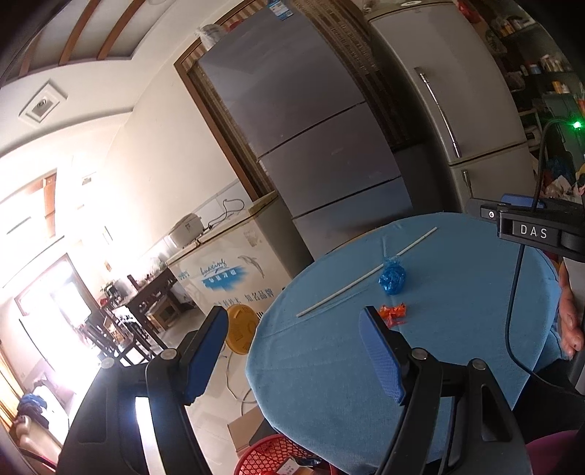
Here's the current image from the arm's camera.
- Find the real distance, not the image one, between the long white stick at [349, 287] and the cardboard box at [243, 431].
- 602 millimeters.
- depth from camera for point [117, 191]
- 2577 millimeters.
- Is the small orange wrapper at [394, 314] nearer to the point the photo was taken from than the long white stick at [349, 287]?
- Yes.
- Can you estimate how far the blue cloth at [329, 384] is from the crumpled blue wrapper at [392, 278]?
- 304 millimeters.
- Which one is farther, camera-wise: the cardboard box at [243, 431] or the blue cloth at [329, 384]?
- The cardboard box.
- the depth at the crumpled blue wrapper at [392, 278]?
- 539 millimeters.
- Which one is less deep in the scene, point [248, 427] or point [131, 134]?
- Point [248, 427].
